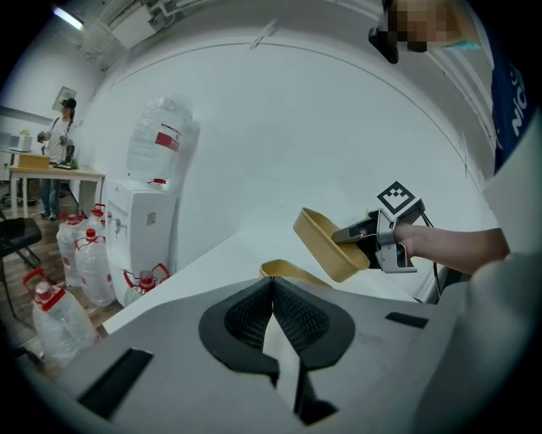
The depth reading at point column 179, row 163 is 25 inches.
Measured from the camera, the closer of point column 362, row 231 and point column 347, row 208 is point column 362, row 231.
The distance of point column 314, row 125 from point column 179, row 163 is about 32 inches.
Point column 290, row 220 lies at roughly 25 inches from the camera.
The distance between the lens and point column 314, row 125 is 23 inches.
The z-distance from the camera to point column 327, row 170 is 24 inches.
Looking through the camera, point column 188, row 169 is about 26 inches away.
